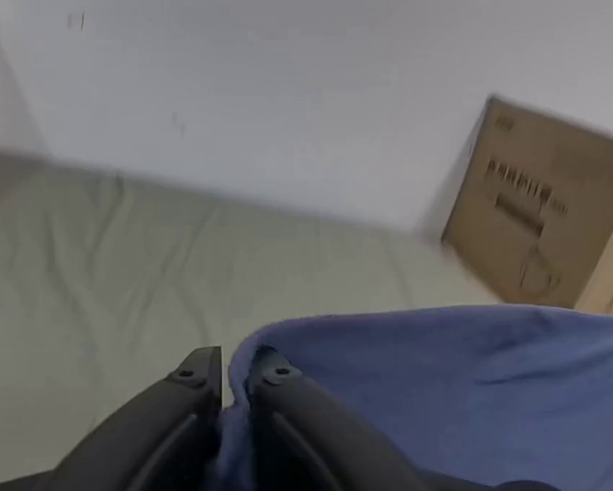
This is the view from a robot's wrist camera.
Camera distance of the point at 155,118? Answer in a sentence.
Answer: It's roughly 39.6 inches from the lens.
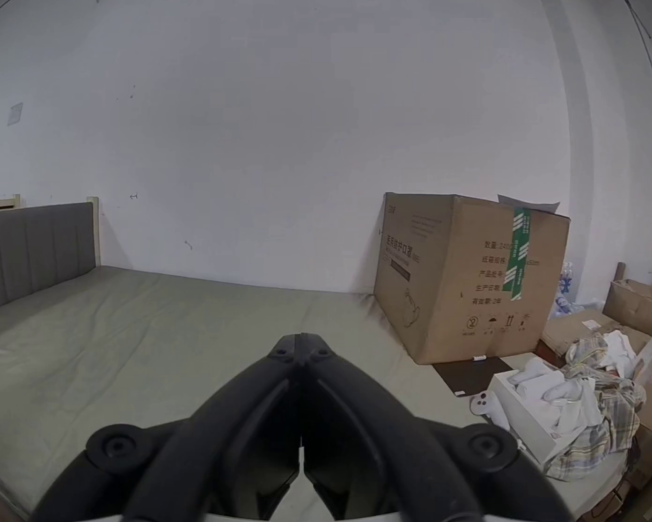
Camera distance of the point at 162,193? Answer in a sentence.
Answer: It's roughly 43.5 inches from the lens.
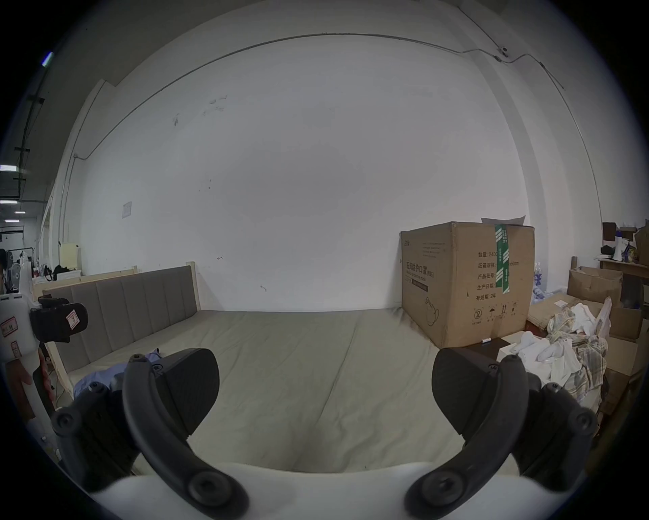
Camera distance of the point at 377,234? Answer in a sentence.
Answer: It's roughly 46.7 inches from the lens.
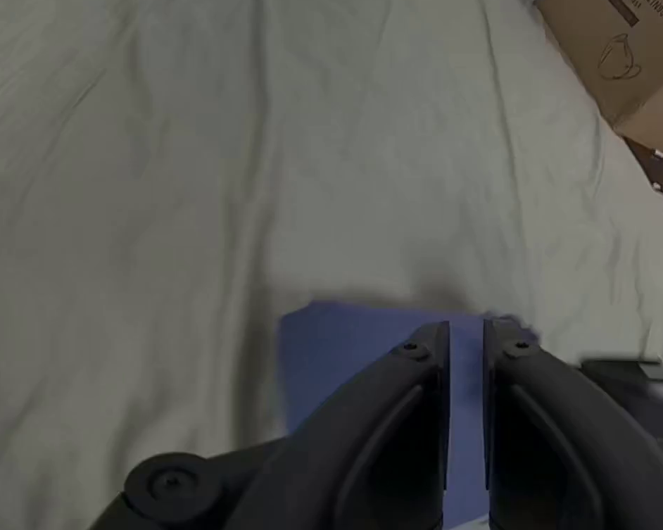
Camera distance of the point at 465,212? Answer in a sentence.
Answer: It's roughly 15.8 inches from the lens.
